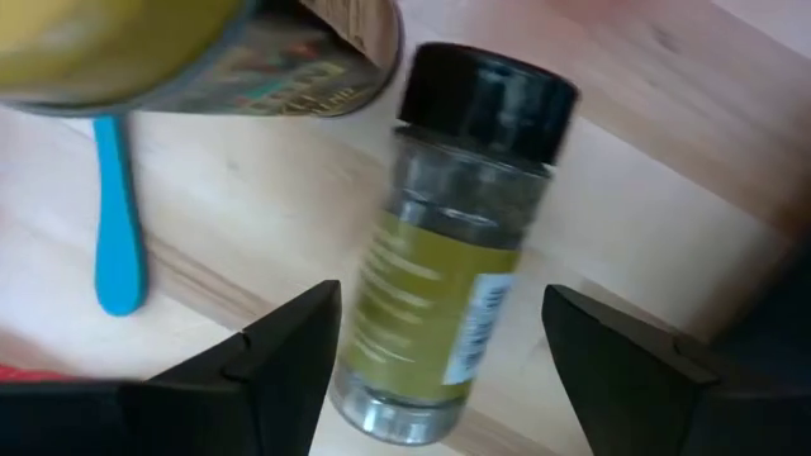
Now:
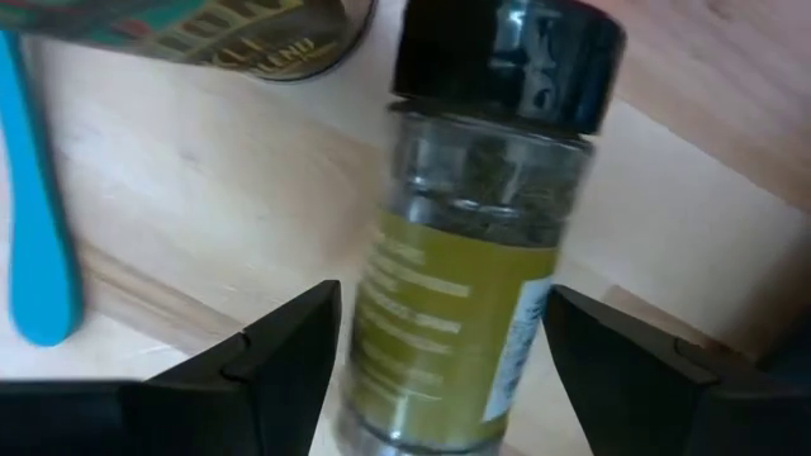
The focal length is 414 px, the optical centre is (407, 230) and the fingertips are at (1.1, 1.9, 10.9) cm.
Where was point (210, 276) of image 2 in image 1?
[246, 263]
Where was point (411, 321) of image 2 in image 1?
[395, 296]
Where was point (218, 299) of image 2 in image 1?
[251, 282]
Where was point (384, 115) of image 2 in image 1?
[393, 139]
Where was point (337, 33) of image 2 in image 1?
[371, 82]
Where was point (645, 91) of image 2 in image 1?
[608, 113]
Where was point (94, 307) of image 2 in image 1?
[156, 286]
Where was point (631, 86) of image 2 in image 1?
[595, 109]
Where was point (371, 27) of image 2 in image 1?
[396, 75]
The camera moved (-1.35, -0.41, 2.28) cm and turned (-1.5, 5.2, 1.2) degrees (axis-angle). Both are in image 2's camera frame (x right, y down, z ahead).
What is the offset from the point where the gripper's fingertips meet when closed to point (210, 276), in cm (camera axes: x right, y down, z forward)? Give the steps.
Match in image 1: (246, 263)
Lens distortion: small
Corrected for the turn = (246, 263) rotated by (1.5, -5.2, -1.2) degrees = (202, 257)
Shift in y = 257 - 276 = -19 px
Pixels from centre = 257 - 230 = 27 px
Depth = (focal length × move down - pixels from centre × move ahead) / shift = (414 × (-0.41) - 27 × 2.28) / (-19) = (-169.74 - 61.56) / (-19) = -231.3 / (-19) = 12.2 cm
Right of the camera = (x - centre x) × depth / focal length = (210 - 407) × 12.2 / 414 = -5.8 cm
Down from the camera = (y - centre y) × depth / focal length = (276 - 230) × 12.2 / 414 = 1.4 cm
Offset = (right, down, depth) - fingertips = (-5.8, 1.4, 12.2) - (1.1, 1.9, 10.9) = (-6.9, -0.5, 1.3) cm
Would closing now pinch that exact spot? no
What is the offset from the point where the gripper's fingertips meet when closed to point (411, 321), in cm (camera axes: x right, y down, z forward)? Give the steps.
Match in image 1: (395, 296)
Lens distortion: small
Corrected for the turn = (395, 296) rotated by (1.5, -5.2, -1.2) degrees = (359, 286)
Shift in x = 359 - 411 = -52 px
Pixels from centre = 359 - 407 = -48 px
Depth = (focal length × move right - pixels from centre × move ahead) / shift = (414 × (-1.35) - (-48) × 2.28) / (-52) = (-558.9 - (-109.44)) / (-52) = -449.46 / (-52) = 8.6 cm
Right of the camera = (x - centre x) × depth / focal length = (411 - 407) × 8.6 / 414 = 0.1 cm
Down from the camera = (y - centre y) × depth / focal length = (321 - 230) × 8.6 / 414 = 1.9 cm
Offset = (right, down, depth) - fingertips = (0.1, 1.9, 8.6) - (1.1, 1.9, 10.9) = (-1.0, 0.0, -2.3) cm
Would closing now pinch that exact spot? yes
